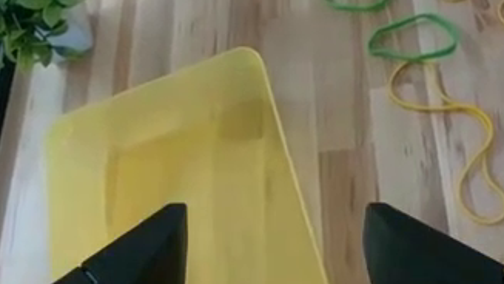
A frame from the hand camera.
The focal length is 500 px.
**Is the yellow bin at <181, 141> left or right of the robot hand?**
left

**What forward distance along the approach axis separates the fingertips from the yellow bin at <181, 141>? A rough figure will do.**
32 cm

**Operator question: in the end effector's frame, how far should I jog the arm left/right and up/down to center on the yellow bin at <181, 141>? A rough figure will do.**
left by 6 cm / down by 9 cm

